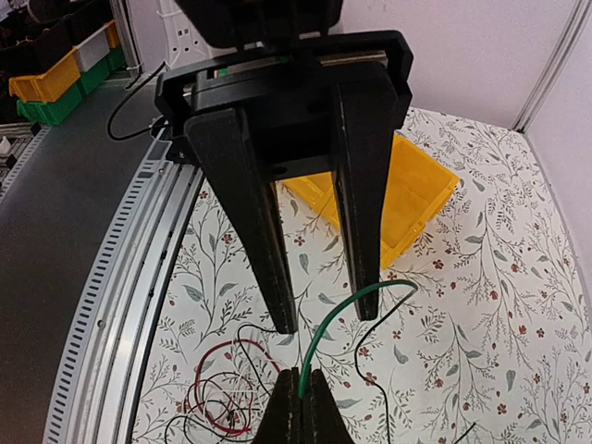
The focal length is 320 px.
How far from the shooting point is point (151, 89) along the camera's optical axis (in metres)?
0.66

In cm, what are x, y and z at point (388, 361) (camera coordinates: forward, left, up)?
(35.5, -11.3, -17.6)

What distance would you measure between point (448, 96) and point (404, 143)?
1.144 ft

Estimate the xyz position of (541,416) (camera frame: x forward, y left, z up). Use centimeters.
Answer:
(29.5, -35.1, -28.2)

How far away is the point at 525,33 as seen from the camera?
491 mm

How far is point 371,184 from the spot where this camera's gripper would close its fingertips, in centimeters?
6.7

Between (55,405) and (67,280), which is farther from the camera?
(67,280)

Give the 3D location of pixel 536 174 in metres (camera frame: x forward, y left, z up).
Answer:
(0.562, -0.535, 0.102)

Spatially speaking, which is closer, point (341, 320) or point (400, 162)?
point (341, 320)

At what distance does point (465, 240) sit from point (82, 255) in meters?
0.61

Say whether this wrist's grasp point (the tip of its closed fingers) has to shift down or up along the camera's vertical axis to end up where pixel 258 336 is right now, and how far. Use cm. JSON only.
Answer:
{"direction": "down", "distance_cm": 9.1}

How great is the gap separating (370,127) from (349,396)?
13.34 inches

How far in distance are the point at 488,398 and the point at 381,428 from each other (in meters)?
0.16

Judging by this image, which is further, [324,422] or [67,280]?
[67,280]

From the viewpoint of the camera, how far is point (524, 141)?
2.058 feet

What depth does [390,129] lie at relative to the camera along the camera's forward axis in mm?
93

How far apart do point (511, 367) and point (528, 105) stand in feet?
2.13

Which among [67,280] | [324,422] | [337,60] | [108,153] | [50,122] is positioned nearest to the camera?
[324,422]

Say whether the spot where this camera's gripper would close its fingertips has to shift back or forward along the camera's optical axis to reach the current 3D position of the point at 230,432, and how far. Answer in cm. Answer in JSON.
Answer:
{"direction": "forward", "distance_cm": 20.7}

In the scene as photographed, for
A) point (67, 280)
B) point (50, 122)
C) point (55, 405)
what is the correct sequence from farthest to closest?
point (50, 122) → point (67, 280) → point (55, 405)

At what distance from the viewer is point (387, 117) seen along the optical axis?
92 mm

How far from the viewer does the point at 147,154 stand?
0.53m

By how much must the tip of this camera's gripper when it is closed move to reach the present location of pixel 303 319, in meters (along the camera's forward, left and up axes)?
(0.291, -0.007, -0.073)

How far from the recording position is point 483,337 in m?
0.37

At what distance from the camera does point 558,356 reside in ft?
1.13

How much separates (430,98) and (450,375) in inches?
24.59

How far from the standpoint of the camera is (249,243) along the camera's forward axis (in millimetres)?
98
